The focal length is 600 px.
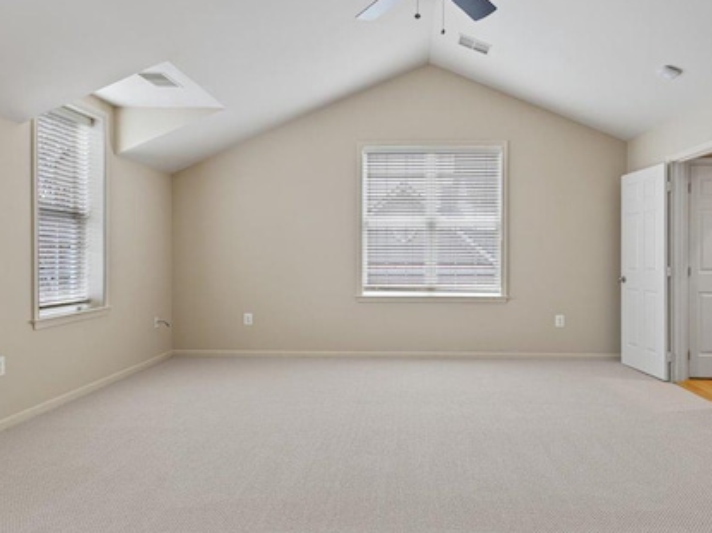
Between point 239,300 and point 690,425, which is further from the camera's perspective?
point 239,300

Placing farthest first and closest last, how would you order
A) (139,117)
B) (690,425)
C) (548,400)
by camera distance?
(139,117) > (548,400) > (690,425)

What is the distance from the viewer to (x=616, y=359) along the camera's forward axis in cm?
626

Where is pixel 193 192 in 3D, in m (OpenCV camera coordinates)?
(-1.80, -0.82, 6.66)

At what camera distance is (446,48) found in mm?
5705

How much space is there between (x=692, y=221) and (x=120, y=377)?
5.44 meters

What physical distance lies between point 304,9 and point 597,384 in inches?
153

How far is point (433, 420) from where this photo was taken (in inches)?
161

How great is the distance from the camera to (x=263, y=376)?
5.63 metres

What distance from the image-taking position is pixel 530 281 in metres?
6.35

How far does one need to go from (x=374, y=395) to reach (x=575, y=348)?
8.77 feet

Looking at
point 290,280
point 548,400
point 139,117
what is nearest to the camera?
point 548,400

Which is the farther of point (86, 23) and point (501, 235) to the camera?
point (501, 235)

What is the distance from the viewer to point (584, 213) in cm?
629

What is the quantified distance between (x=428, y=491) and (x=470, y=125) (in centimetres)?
442

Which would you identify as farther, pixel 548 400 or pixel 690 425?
pixel 548 400

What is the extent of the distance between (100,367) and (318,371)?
6.30ft

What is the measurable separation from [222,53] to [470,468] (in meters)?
3.25

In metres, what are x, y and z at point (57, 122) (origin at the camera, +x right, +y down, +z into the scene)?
(-2.35, -1.14, 4.77)

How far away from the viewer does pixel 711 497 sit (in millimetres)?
2755

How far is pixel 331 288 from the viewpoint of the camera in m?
6.53

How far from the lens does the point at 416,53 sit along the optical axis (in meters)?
5.83

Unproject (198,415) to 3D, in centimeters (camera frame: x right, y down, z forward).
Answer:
(-111, 105, 431)
